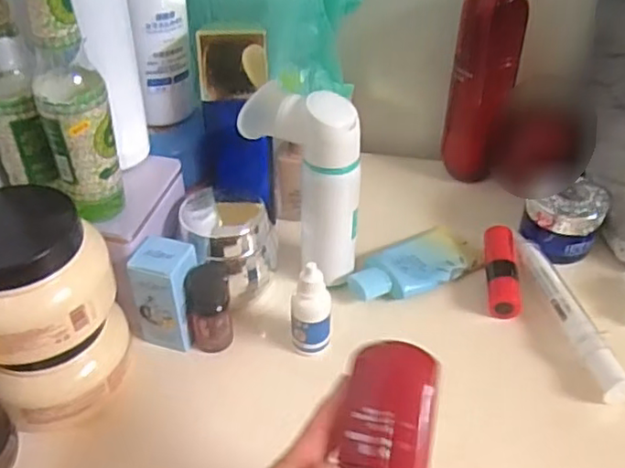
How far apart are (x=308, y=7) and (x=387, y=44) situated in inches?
4.21

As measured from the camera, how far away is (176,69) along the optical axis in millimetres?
464

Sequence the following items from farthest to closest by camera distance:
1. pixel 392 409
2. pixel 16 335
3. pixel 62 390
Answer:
pixel 62 390
pixel 16 335
pixel 392 409

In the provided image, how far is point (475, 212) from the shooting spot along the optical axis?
55.6 cm

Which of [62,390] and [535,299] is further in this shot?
[535,299]

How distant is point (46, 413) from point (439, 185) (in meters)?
0.377

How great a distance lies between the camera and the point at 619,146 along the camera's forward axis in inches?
18.68

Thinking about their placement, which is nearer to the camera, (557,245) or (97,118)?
(97,118)

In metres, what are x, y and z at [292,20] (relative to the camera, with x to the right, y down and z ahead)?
(-0.015, -0.162, 0.485)

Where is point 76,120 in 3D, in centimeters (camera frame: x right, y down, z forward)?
(-12.5, -6.0, 33.9)

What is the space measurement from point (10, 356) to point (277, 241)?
0.187 metres

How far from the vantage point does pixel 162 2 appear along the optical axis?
43.7 cm

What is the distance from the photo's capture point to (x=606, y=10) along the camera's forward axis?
1.609 feet

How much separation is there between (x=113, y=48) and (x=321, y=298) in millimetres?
201

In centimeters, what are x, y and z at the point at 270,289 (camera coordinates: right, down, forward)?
(-3.0, 4.0, 46.0)

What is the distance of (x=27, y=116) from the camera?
35.3cm

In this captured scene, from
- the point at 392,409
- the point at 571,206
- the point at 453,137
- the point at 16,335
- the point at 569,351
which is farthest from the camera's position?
the point at 453,137

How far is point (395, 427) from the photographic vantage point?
0.851 ft

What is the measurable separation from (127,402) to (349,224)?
18.5 centimetres

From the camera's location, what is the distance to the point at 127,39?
400mm

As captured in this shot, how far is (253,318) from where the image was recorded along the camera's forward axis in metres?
0.452

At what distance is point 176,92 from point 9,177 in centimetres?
14.1

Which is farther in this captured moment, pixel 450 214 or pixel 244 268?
pixel 450 214
